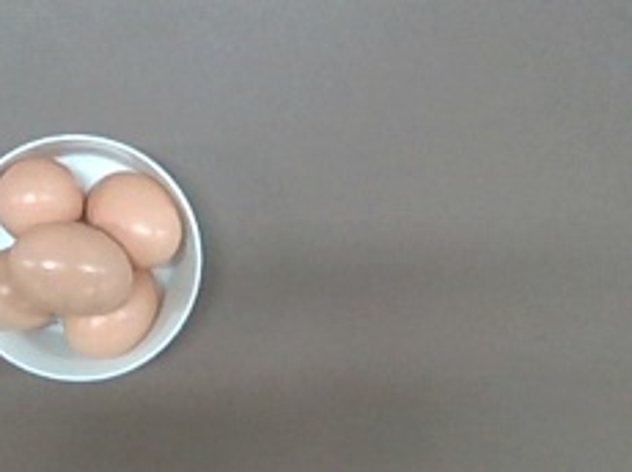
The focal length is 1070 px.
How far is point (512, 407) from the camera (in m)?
0.56
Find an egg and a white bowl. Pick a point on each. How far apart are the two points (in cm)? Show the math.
Egg: at (130, 207), depth ≈ 50.5 cm
White bowl: at (94, 157), depth ≈ 53.1 cm
Difference in the image plane ≈ 3.1 cm
Depth difference = 53.1 - 50.5 = 2.6 cm
Total distance = √(difference in the image plane² + depth difference²) = √(3.1² + 2.6²) = 4.0 cm
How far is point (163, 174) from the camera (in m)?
0.50
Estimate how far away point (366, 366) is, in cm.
56.1
